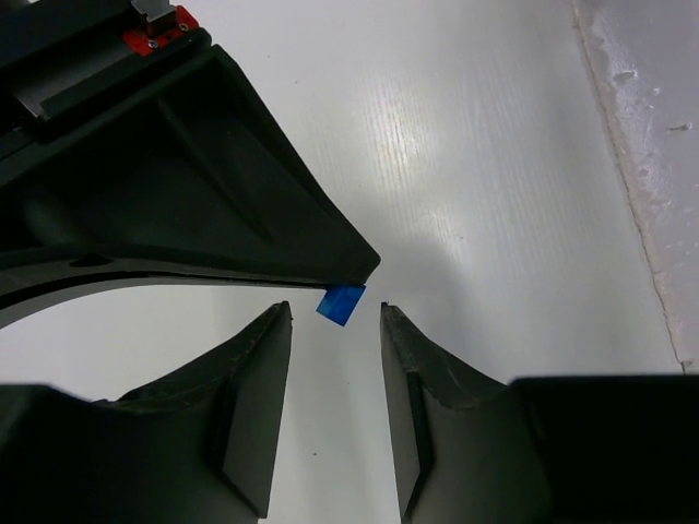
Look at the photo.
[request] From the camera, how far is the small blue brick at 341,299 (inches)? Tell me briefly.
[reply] Along the camera's viewing axis, the small blue brick at 341,299 is 5.6 in out.
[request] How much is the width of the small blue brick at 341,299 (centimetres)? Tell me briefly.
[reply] Edge to edge, the small blue brick at 341,299 spans 1.1 cm.
